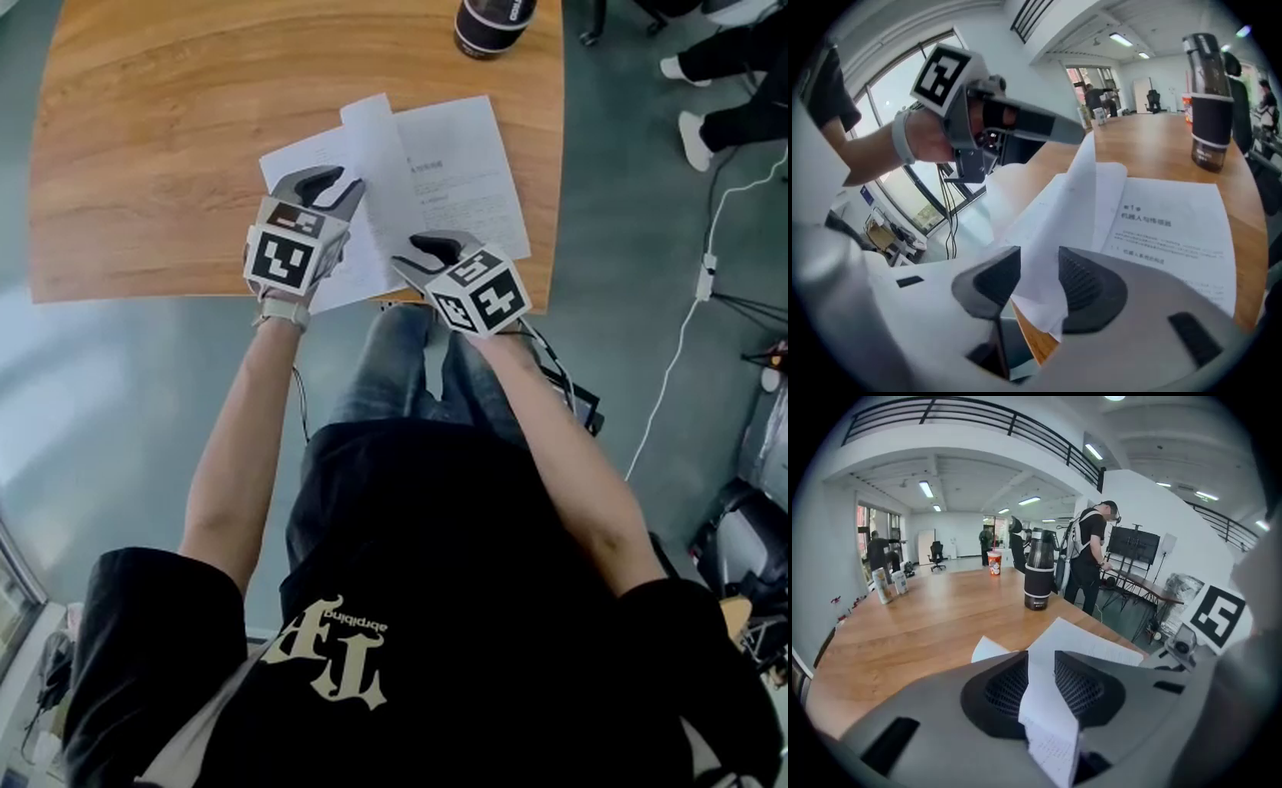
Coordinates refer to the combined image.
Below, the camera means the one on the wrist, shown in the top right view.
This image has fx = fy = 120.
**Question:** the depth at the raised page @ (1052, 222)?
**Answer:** Approx. 20.3 centimeters.

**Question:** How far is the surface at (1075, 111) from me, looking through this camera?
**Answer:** Approx. 297.8 centimeters.

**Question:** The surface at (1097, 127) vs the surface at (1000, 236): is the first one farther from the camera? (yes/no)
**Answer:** Yes.

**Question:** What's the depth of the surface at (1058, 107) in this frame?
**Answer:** Approx. 273.8 centimeters.

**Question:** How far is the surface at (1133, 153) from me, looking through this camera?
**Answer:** Approx. 26.0 centimeters.

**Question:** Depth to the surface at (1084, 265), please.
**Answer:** Approx. 7.2 centimeters.

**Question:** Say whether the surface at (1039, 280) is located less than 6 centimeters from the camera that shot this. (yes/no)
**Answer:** No.

